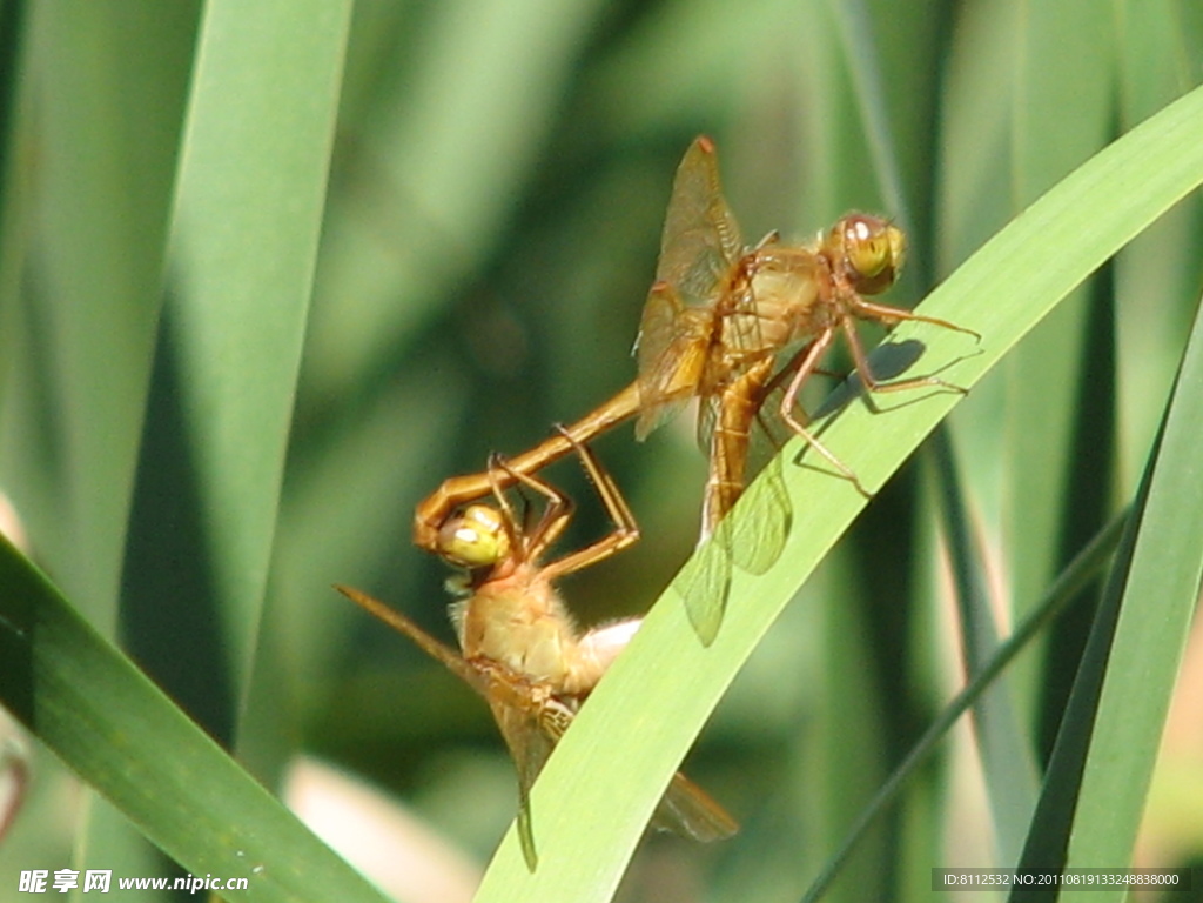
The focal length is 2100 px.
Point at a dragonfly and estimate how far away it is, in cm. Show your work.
Location: (737, 358)
Edge pixels: (434, 546), (852, 213)
Size in the image = √((852 − 434)² + (546 − 213)²) = 534 px
Real size ≈ 3.7 cm
Depth = focal length × real size / size in the image = 2100 × 3.7 / 534 = 14.6 cm
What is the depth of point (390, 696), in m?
0.166
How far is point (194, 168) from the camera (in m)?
0.112
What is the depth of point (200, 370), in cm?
11.1
